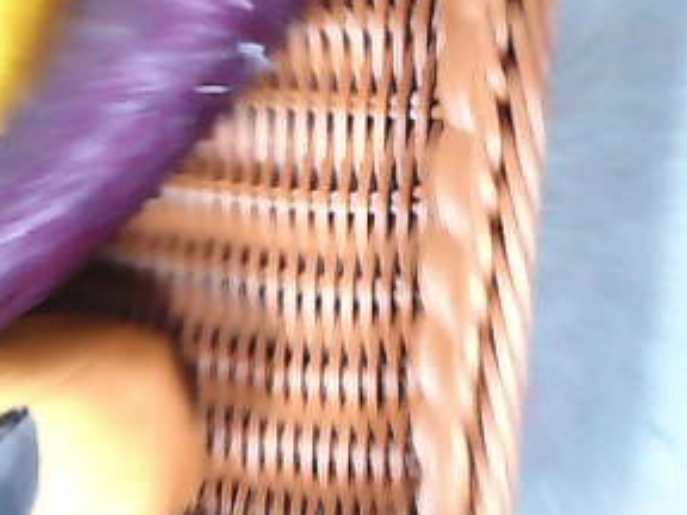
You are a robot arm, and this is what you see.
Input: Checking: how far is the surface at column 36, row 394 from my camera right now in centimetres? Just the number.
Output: 24.2
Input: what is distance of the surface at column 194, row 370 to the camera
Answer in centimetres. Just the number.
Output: 28.4
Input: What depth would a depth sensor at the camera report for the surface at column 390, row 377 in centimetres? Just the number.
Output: 26.8
